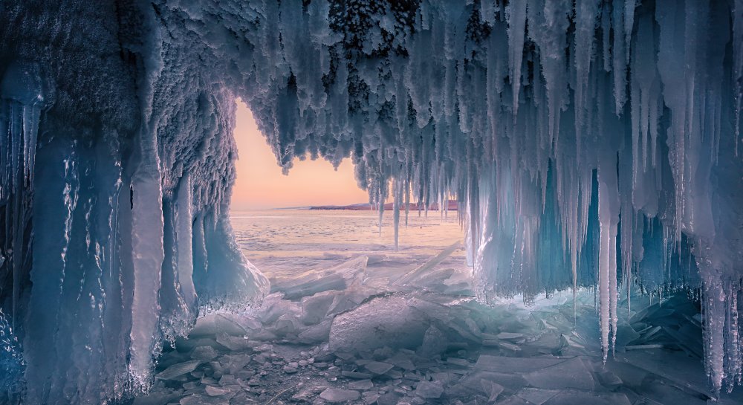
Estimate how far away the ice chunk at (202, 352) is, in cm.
390.8
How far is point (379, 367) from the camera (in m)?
3.602
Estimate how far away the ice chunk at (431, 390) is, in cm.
313.9
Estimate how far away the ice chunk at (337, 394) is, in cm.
305.7
